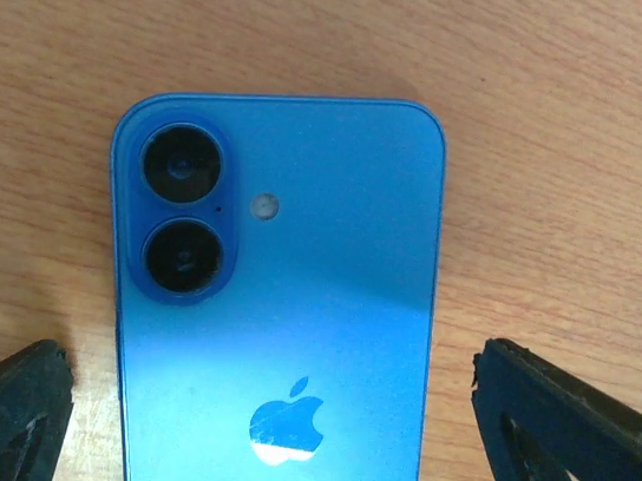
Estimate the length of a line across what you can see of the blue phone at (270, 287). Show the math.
Physical size ≈ 7.0 cm
Edges: (117, 287), (436, 287)
Size in pixels = 436 - 117 = 319 px
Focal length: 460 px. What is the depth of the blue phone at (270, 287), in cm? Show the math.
Depth = focal length · physical size / size in pixels = 460 · 7.0 / 319 = 10.1 cm
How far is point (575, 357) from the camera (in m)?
0.130
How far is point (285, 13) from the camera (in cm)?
9.5
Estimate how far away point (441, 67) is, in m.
0.105
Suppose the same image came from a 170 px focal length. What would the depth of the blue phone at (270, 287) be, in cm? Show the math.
Depth = focal length · physical size / size in pixels = 170 · 7.0 / 319 = 3.7 cm
